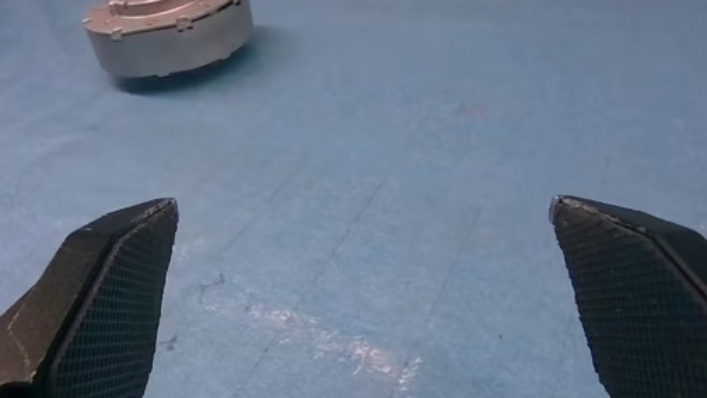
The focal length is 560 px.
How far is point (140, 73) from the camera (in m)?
0.323
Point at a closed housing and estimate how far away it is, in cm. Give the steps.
Position in the image: (172, 49)
Edges: (92, 41), (250, 4)
Apparent size = √((250 - 92)² + (41 - 4)²) = 162 px
Actual size ≈ 9.6 cm
Depth = focal length · actual size / apparent size = 560 · 9.6 / 162 = 33.2 cm
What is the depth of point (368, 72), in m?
0.302
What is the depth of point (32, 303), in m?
0.068
